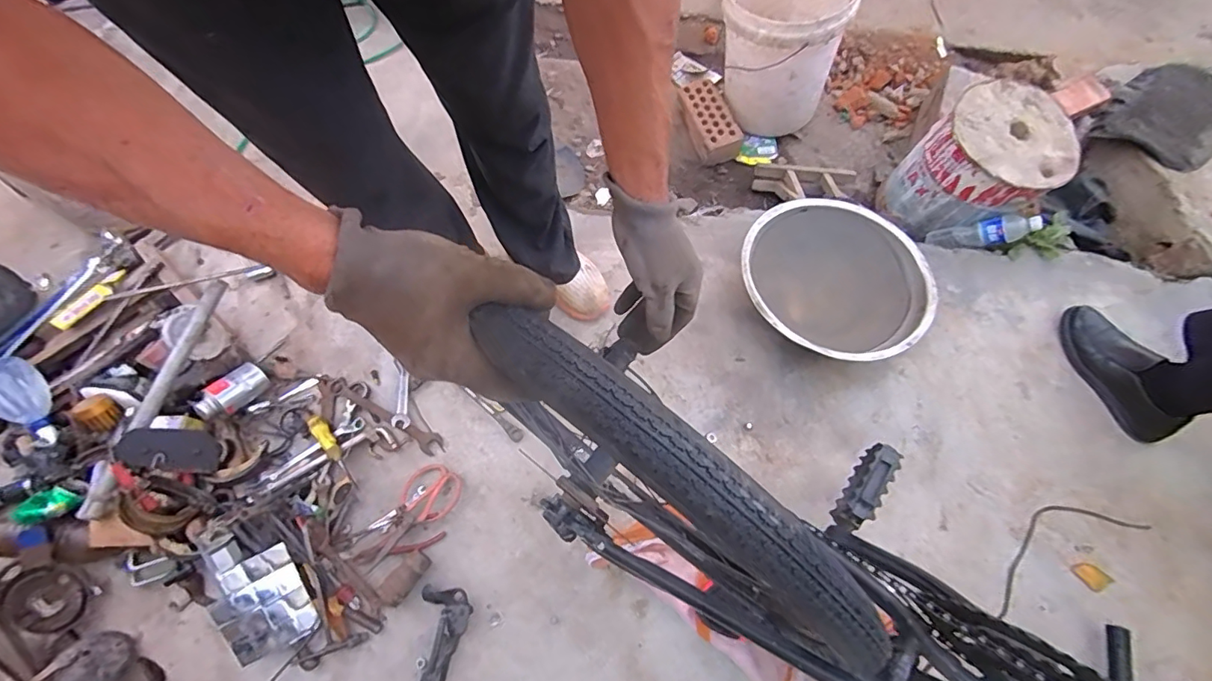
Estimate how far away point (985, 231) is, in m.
1.191
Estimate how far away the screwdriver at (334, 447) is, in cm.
95.9
